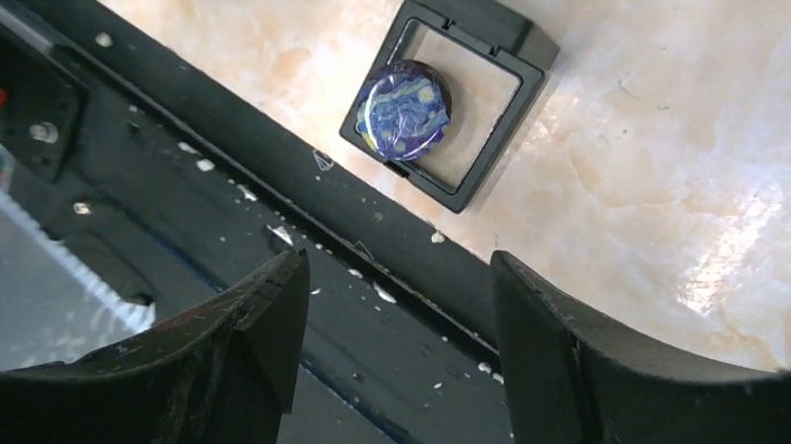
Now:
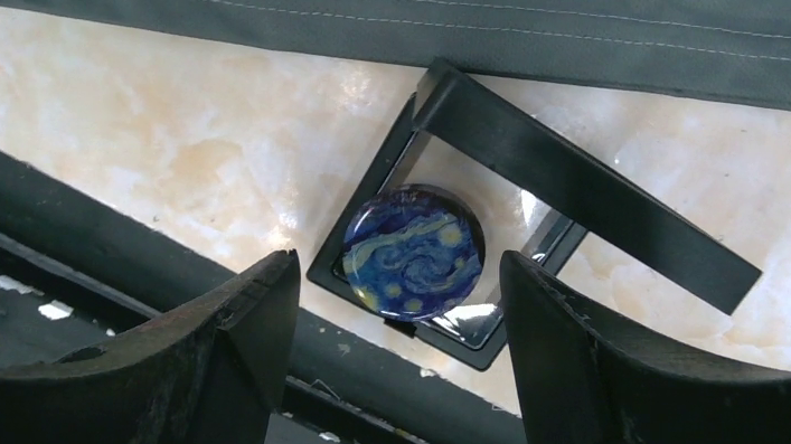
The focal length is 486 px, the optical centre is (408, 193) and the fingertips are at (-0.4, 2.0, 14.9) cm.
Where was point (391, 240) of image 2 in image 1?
[387, 98]
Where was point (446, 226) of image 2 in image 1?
[423, 88]
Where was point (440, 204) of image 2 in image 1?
[419, 71]
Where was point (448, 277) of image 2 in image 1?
[423, 126]
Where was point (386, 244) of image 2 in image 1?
[383, 101]
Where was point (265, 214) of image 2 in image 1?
[322, 96]
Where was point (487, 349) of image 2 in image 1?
[459, 194]
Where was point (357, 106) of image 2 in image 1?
[378, 18]
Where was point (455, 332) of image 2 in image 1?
[436, 179]
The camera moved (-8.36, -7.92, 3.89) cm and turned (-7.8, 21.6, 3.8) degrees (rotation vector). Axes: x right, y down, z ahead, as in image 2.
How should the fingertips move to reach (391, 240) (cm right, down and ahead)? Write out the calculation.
Same point in image 1: (387, 98)
Lens distortion: small
With the camera's turn undone = (387, 98) rotated by (7.8, -21.6, -3.8) degrees = (176, 21)
Disparity in y = 21 − 240 = -219 px
Pixels from centre = 21 − 193 = -172 px
Depth = (focal length × move down − pixels from centre × move ahead) ÷ disparity = (486 × (-7.92) − (-172) × 3.89) ÷ (-219) = (-3849.12 − (-669.08)) ÷ (-219) = -3180.04 ÷ (-219) = 14.5 cm
Right of the camera = (x − centre x) × depth ÷ focal length = (391 − 408) × 14.5 ÷ 486 = -0.5 cm
Down from the camera = (y − centre y) × depth ÷ focal length = (240 − 193) × 14.5 ÷ 486 = 1.4 cm
Offset = (right, down, depth) − fingertips = (-0.5, 1.4, 14.5) − (-0.4, 2.0, 14.9) = (-0.1, -0.6, -0.4) cm
Is that point where the fingertips would close? yes
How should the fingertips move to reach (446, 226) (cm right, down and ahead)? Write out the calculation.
Same point in image 1: (423, 88)
Lens distortion: small
With the camera's turn undone = (423, 88) rotated by (7.8, -21.6, -3.8) degrees = (219, 11)
Disparity in x = 219 − 446 = -227 px
Pixels from centre = 219 − 408 = -189 px
Depth = (focal length × move right − pixels from centre × move ahead) ÷ disparity = (486 × (-8.36) − (-189) × 3.89) ÷ (-227) = (-4062.96 − (-735.21)) ÷ (-227) = -3327.75 ÷ (-227) = 14.7 cm
Right of the camera = (x − centre x) × depth ÷ focal length = (446 − 408) × 14.7 ÷ 486 = 1.1 cm
Down from the camera = (y − centre y) × depth ÷ focal length = (226 − 193) × 14.7 ÷ 486 = 1.0 cm
Offset = (right, down, depth) − fingertips = (1.1, 1.0, 14.7) − (-0.4, 2.0, 14.9) = (1.5, -1.0, -0.2) cm
Is that point where the fingertips would close? maybe
